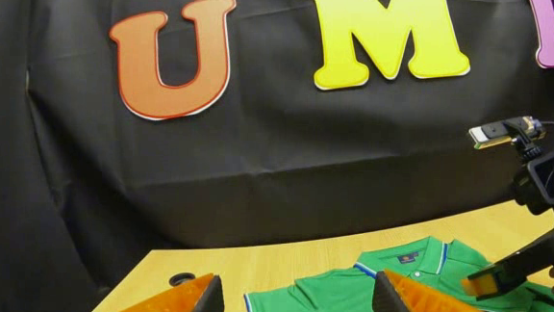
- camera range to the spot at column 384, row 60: 572 mm
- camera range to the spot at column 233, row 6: 590 mm
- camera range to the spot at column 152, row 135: 625 mm
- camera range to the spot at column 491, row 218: 528 mm
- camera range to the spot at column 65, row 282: 588 mm
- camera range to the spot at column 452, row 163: 580 mm
